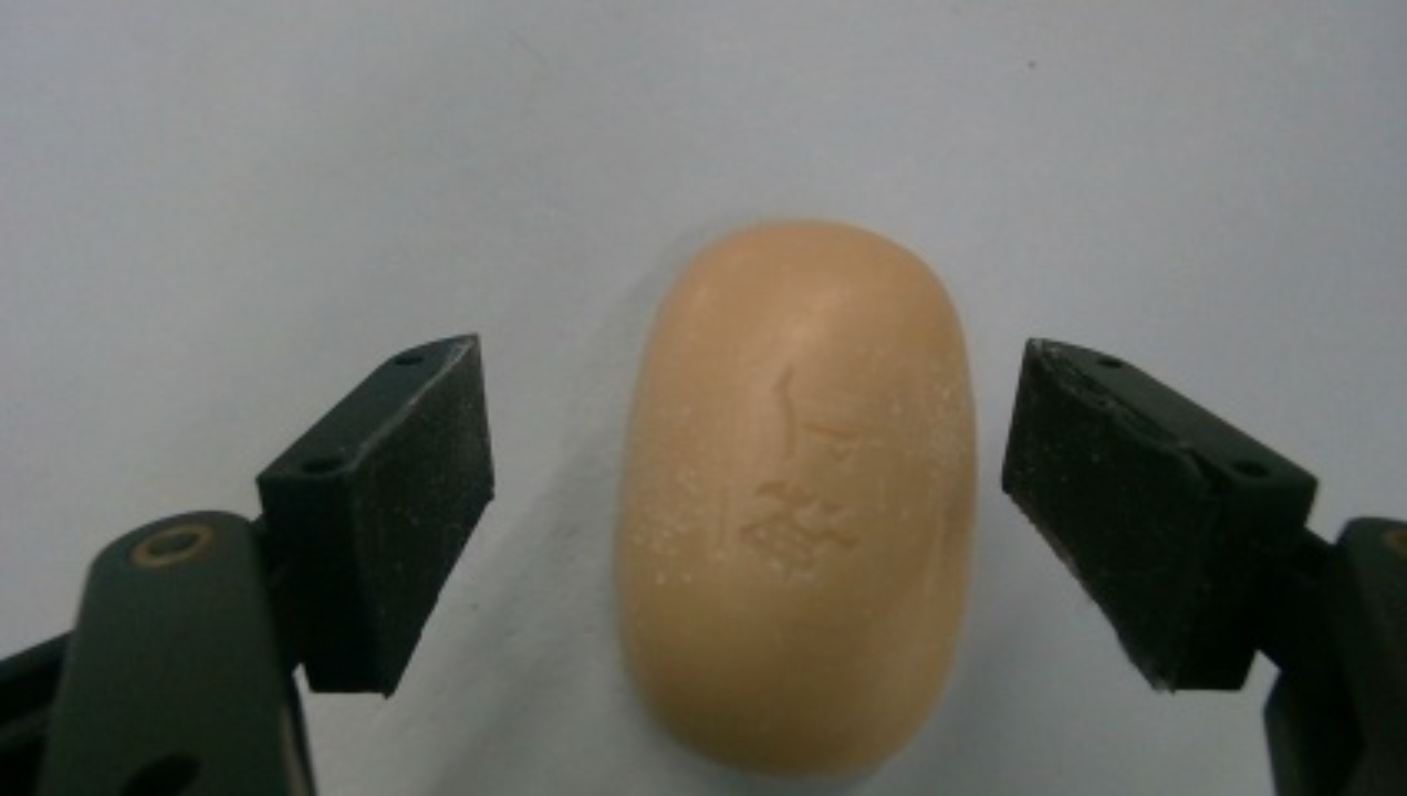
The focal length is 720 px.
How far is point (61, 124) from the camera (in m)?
0.154
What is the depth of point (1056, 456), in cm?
9.5
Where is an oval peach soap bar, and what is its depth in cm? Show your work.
Position in the image: (794, 542)
Edge pixels: (626, 482), (970, 513)
Size in pixels = sqrt((970 - 626)**2 + (513 - 482)**2) = 345 px
Actual size ~ 5.4 cm
Depth = focal length * actual size / size in pixels = 720 * 5.4 / 345 = 11.3 cm
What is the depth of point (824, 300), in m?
0.118
